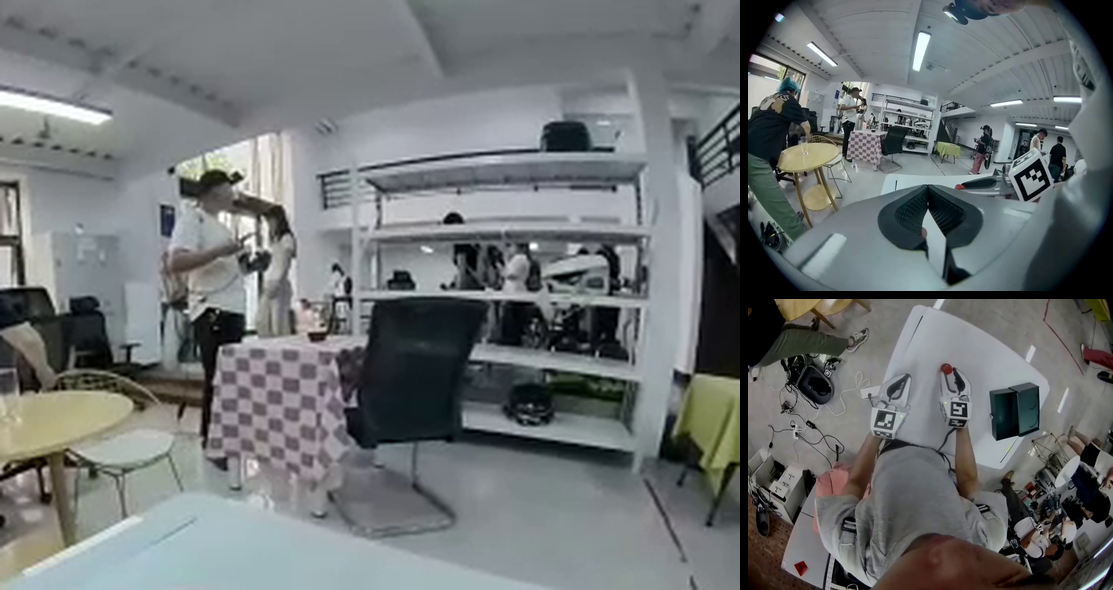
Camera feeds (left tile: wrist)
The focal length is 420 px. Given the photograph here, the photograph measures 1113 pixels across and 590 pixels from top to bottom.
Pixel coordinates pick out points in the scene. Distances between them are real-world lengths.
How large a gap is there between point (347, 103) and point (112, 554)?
13.467 ft

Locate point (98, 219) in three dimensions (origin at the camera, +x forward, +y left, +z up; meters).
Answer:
(4.538, 3.186, 1.111)

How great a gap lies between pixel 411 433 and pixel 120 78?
3.240m

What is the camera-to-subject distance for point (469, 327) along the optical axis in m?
1.789

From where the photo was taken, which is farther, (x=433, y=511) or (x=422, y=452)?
(x=422, y=452)

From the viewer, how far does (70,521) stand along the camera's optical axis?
711 millimetres

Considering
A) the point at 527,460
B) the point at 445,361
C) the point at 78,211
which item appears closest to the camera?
the point at 445,361

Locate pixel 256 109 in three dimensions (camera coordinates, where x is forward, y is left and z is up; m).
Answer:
(4.121, 0.994, 1.869)

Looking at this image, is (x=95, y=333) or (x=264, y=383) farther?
(x=95, y=333)

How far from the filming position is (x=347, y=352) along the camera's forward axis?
185.7cm

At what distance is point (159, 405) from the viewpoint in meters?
3.416

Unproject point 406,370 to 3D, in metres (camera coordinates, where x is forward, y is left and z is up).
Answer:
(1.727, -0.149, -0.289)

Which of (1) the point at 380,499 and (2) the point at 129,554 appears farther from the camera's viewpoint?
(1) the point at 380,499

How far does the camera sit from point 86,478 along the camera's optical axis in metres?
1.880

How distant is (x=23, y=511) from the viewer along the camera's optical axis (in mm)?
1432

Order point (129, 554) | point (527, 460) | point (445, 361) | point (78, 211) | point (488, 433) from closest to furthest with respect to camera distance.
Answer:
point (129, 554) → point (445, 361) → point (527, 460) → point (488, 433) → point (78, 211)

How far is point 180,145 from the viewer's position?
441.3 centimetres

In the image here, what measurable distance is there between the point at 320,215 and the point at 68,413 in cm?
613.3

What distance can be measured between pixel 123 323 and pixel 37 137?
231.0 centimetres

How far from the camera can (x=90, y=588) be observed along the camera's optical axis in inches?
7.40

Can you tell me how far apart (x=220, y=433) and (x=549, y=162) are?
2.597 m

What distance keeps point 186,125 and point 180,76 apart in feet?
3.469

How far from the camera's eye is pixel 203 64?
127.38 inches
